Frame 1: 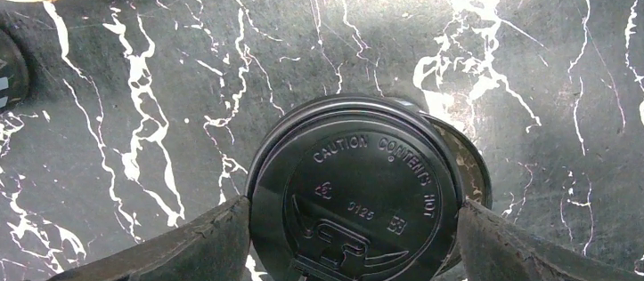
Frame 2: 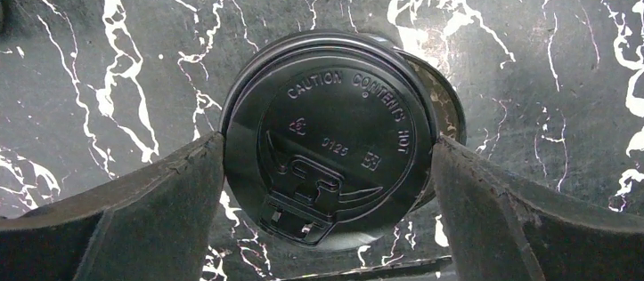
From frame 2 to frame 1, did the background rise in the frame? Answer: No.
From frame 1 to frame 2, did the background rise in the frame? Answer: Yes.
